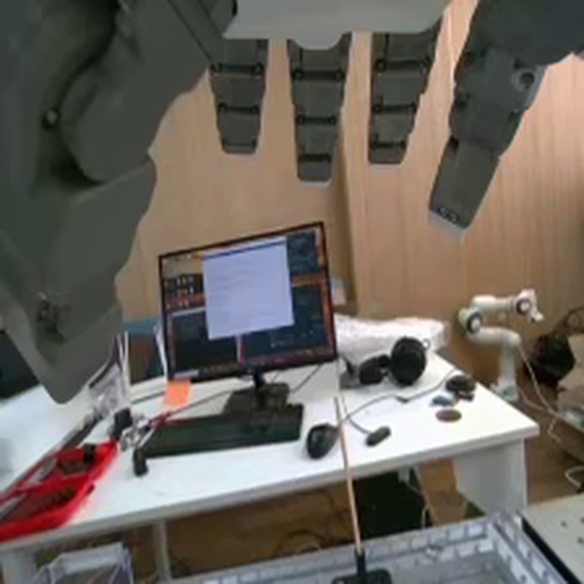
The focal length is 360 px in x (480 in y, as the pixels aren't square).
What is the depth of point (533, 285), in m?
2.768
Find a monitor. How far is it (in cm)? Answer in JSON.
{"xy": [259, 306], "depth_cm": 110.5}
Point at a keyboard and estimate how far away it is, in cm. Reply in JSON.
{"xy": [269, 426], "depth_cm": 93.4}
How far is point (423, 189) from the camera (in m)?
2.634
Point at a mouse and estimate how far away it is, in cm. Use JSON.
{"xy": [321, 439], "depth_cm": 80.2}
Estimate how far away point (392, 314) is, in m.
2.633
